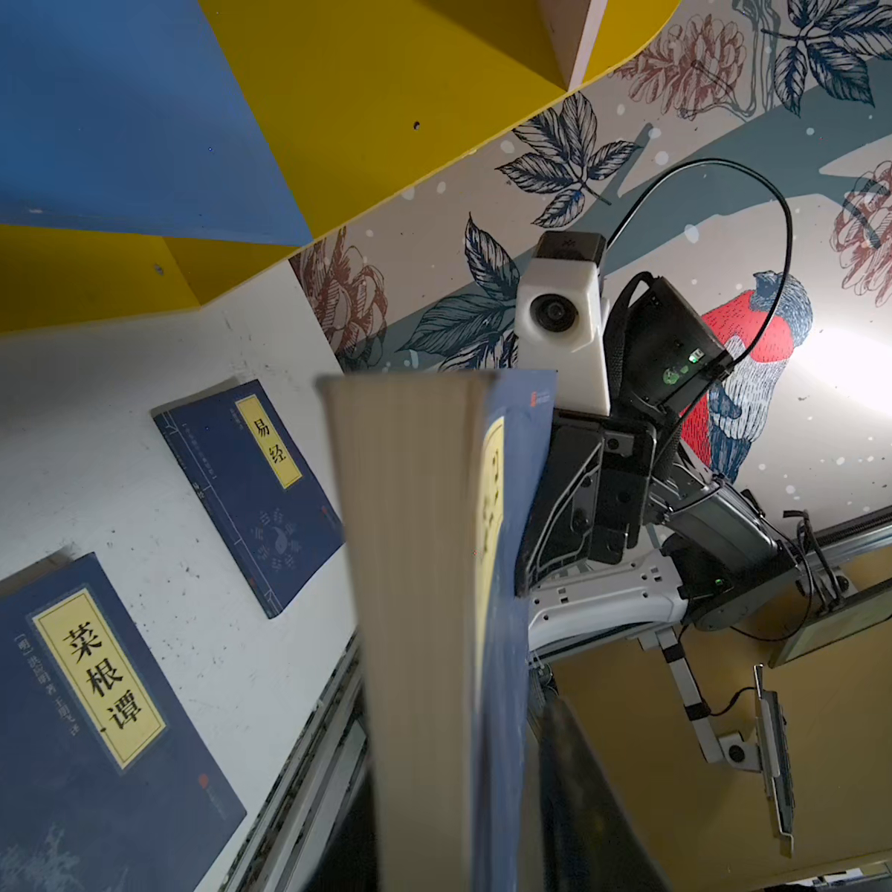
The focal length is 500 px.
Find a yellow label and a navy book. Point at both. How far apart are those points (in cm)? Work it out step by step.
Yellow label: pixel (84, 645), depth ≈ 28.0 cm
Navy book: pixel (227, 438), depth ≈ 45.1 cm
Difference across the image ≈ 10.8 cm
Depth difference = 45.1 - 28.0 = 17.1 cm
Distance = sqrt(difference across the image^2 + depth difference^2) = sqrt(10.8^2 + 17.1^2) = 20.2 cm
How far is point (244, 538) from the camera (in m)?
0.427
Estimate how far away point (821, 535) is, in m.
0.812
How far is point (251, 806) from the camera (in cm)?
35.3
